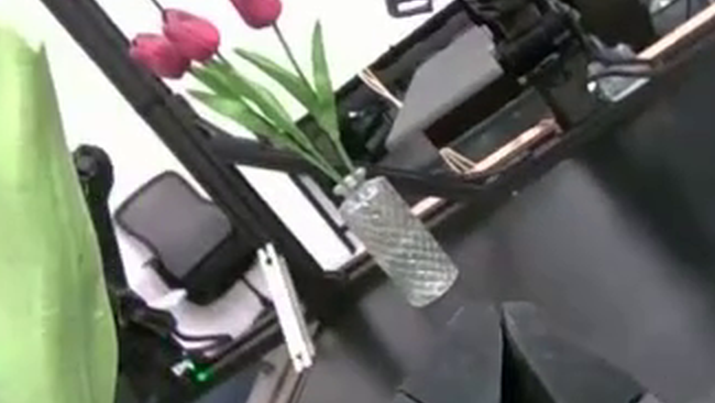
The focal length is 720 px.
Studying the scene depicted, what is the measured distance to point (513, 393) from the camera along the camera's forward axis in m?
0.081

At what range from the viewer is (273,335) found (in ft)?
2.858

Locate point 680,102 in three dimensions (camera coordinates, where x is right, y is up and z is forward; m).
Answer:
(0.305, 0.093, 0.641)

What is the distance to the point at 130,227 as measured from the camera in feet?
12.797

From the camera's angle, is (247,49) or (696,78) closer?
(247,49)

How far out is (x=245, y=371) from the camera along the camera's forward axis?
897 millimetres

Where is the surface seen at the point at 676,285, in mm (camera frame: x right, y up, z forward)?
(193, -51, 411)

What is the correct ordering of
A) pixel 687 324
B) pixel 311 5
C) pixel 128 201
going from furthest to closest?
pixel 128 201 > pixel 311 5 > pixel 687 324

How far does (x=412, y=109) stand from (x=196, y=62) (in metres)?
0.692

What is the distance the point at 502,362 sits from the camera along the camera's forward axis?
8.1cm

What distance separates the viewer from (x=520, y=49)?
677mm

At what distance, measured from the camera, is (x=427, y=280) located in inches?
25.55

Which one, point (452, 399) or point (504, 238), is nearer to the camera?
point (452, 399)

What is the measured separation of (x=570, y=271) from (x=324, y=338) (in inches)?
13.05

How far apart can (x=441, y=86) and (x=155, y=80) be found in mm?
573

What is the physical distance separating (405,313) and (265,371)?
0.758 feet

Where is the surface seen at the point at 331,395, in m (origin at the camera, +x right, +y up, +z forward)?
(-0.021, -0.169, 0.627)

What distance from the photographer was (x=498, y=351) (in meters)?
0.083

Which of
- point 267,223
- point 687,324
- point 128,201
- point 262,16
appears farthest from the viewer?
point 128,201

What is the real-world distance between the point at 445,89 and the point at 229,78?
2.097 feet

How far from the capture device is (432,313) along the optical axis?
2.072 ft

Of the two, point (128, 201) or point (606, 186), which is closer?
point (606, 186)

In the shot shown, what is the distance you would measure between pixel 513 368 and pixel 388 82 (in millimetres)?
3615
